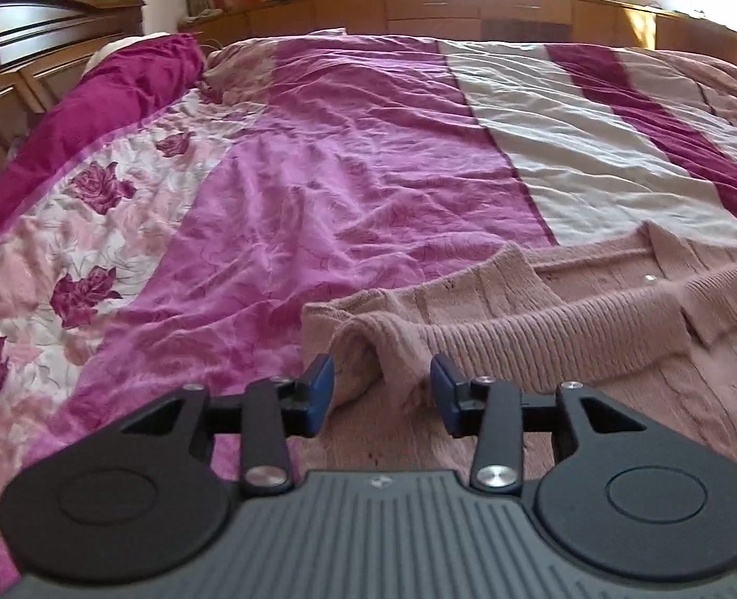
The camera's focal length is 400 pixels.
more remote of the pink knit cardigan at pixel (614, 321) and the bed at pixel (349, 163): the bed
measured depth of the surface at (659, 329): 19.3 cm
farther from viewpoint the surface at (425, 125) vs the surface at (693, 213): the surface at (425, 125)
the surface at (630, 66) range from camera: 69.6 cm
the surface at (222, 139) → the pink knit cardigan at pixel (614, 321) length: 66.4 cm
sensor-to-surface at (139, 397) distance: 25.1 cm
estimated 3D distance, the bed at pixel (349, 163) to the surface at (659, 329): 41.5 cm
